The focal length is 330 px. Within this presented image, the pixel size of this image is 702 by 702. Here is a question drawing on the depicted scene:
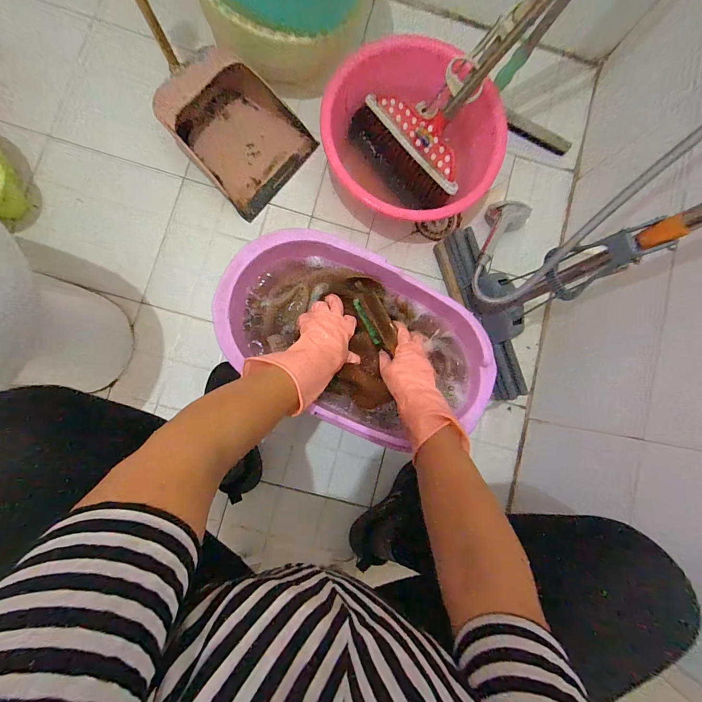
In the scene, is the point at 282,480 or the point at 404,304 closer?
the point at 404,304

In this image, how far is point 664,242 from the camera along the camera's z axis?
398mm

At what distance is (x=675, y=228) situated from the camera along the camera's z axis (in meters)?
0.389

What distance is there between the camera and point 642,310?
56.0 cm

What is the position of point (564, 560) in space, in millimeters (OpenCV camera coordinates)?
(268, 264, 416)

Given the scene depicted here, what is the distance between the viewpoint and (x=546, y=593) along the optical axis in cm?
41.6

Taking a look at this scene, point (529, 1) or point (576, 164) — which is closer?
point (529, 1)

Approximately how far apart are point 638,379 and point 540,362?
0.268m

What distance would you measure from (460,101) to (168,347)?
79.9 centimetres

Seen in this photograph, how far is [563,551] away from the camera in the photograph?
1.387 feet

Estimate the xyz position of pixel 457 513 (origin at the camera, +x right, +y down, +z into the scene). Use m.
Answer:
(0.114, 0.174, 0.353)

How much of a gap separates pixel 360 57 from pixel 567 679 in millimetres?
968

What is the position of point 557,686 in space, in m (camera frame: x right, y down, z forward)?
(0.136, 0.220, 0.217)

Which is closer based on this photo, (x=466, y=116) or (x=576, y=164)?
(x=466, y=116)

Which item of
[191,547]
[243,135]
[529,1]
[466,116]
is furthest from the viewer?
[243,135]

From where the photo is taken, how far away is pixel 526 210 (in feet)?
2.611

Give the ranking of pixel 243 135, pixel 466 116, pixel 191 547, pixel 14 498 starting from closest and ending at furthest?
1. pixel 191 547
2. pixel 14 498
3. pixel 466 116
4. pixel 243 135

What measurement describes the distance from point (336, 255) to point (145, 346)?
0.499 m

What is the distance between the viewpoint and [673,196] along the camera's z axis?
0.595m

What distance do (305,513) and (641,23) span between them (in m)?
1.403

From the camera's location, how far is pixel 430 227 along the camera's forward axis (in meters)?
0.848

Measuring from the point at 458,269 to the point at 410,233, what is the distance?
0.162m

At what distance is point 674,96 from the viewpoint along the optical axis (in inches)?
25.62
